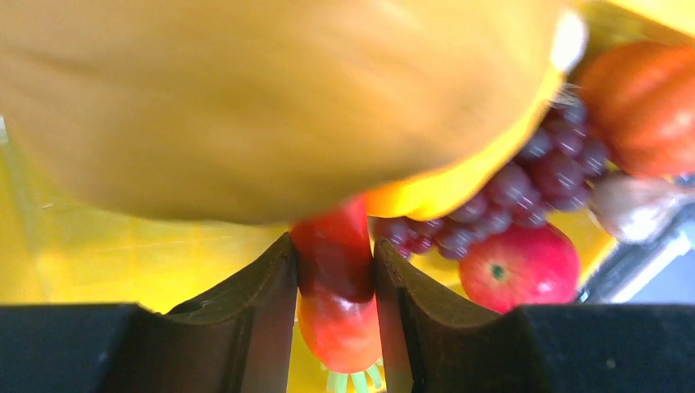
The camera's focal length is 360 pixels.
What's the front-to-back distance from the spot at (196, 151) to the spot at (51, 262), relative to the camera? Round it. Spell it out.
five centimetres
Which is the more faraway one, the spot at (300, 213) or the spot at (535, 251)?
the spot at (535, 251)
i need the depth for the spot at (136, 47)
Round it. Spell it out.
eight centimetres
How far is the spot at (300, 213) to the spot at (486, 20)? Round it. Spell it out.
seven centimetres
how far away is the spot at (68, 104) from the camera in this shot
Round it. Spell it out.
nine centimetres
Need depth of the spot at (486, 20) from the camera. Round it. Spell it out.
nine centimetres
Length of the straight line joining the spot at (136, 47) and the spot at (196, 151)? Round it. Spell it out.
three centimetres
